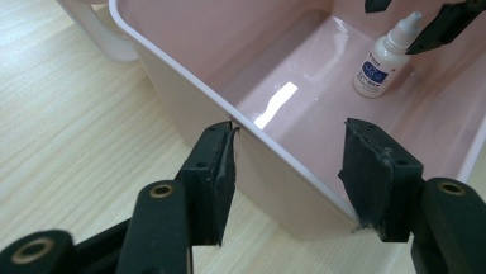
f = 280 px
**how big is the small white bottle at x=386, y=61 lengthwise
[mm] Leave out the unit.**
83

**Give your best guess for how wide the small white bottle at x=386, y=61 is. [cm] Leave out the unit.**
2.8

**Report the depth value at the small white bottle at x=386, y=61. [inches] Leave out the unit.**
8.3

